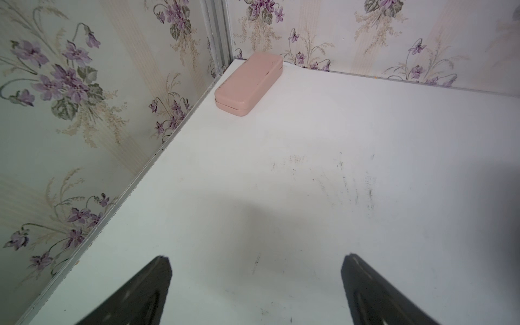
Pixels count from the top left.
How far do the arm's fingertips sit from the small pink case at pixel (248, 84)? About 11.5 in
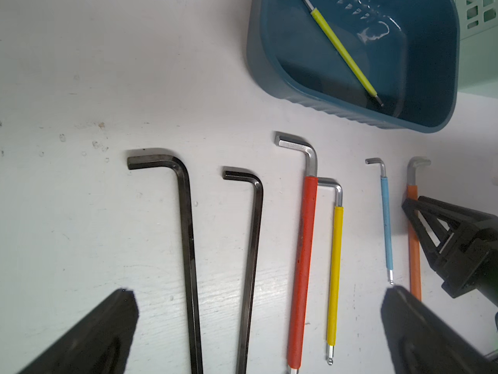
How far do the arm's fingertips sit from the green-yellow hex key at pixel (316, 14)? About 10.9 in
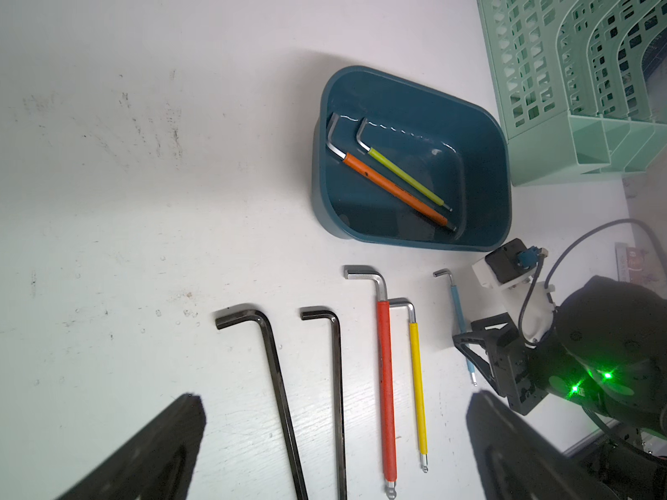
How far do the arm's fingertips sit from the green-yellow hex key at pixel (374, 153)? About 11.5 in
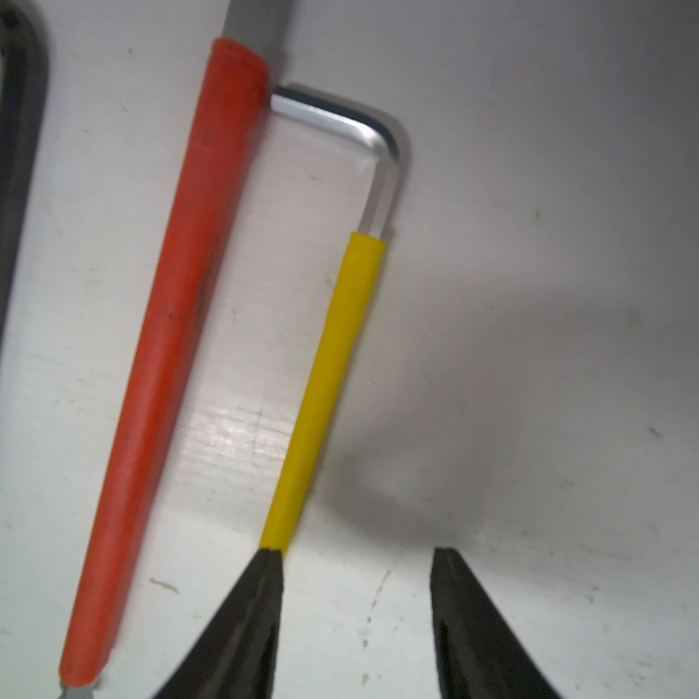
How far do the arm's fingertips sit from the orange-sleeved hex key at pixel (235, 83)? About 4.4 in
